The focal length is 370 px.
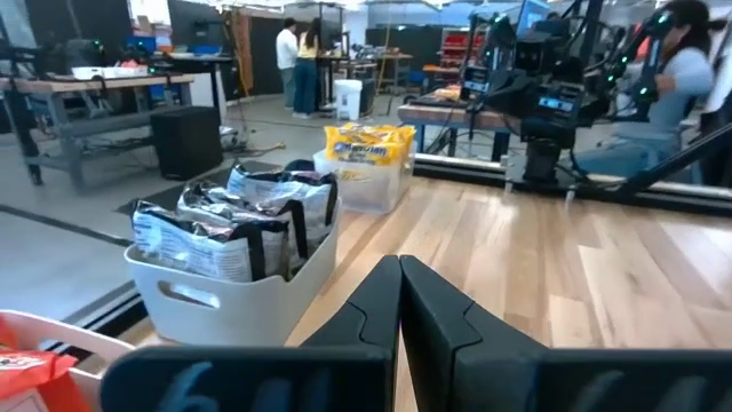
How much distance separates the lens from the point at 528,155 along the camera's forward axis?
69.4cm

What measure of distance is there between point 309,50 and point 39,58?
332.1 cm

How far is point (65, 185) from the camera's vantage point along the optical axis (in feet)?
10.04

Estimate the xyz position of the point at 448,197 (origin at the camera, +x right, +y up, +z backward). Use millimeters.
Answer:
(144, 21, -666)

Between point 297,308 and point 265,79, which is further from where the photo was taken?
point 265,79

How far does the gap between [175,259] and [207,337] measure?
6.8 centimetres

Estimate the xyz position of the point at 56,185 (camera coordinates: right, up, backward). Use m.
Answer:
(-2.604, 0.193, -3.057)

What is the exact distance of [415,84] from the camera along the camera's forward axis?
551.1 centimetres

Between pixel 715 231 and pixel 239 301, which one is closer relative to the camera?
pixel 239 301

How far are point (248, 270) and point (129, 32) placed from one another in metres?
3.93

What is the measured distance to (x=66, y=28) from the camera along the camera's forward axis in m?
2.78

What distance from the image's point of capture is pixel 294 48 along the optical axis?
207.08 inches

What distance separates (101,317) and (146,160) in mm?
4016

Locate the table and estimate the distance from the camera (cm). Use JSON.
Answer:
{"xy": [333, 57], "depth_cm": 545.1}

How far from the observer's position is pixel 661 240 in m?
0.52

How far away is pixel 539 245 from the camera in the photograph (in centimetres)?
50.6

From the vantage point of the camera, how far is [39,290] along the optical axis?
1784 millimetres

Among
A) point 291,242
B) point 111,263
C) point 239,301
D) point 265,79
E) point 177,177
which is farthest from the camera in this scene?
point 265,79
